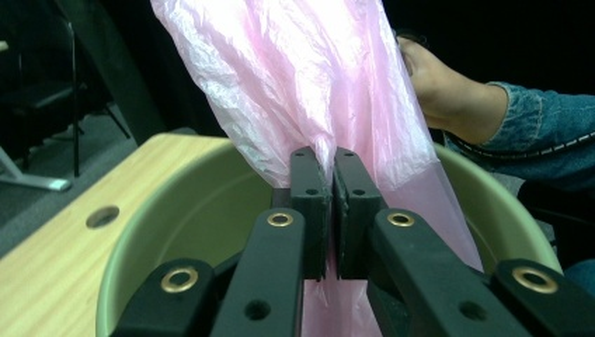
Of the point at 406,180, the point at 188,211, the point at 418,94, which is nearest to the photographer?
the point at 406,180

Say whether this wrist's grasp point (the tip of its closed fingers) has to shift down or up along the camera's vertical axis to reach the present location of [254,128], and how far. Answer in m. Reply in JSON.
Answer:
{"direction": "up", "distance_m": 0.024}

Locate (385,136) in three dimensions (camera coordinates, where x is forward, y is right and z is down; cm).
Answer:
(12.3, 3.5, -1.3)

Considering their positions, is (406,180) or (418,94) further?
(418,94)

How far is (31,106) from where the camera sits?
5.016ft

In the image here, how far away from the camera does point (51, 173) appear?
5.761ft

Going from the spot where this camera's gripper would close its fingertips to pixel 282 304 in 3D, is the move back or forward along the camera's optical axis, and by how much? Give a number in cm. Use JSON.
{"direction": "back", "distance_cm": 6.4}

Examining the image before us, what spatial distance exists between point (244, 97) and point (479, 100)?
0.857 feet

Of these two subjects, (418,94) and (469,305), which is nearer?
(469,305)

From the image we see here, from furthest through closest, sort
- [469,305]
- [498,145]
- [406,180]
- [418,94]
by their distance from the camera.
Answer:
[498,145] > [418,94] > [406,180] > [469,305]

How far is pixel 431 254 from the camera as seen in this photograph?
0.199 ft

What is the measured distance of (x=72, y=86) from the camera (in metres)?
1.680

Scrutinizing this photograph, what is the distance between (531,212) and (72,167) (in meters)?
2.152

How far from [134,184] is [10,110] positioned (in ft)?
5.369

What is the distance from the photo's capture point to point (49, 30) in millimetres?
1712

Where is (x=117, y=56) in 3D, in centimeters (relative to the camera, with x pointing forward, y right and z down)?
(131.2, -78.3, -48.6)

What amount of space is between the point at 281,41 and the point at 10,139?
2433 millimetres

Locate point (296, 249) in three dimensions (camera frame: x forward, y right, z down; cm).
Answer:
(6.3, 0.0, 1.7)

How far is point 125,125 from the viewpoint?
2.109 meters

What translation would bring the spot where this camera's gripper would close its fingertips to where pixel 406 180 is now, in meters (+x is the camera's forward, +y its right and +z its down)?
(0.008, 0.034, -0.003)

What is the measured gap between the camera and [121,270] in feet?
0.504

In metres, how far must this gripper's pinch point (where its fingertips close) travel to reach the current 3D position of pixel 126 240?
0.121

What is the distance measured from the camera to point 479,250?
0.185 metres

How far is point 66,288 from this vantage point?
377 millimetres

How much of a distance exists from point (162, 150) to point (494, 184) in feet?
1.954

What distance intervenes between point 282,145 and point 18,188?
218.9 cm

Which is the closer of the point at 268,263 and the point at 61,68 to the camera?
the point at 268,263
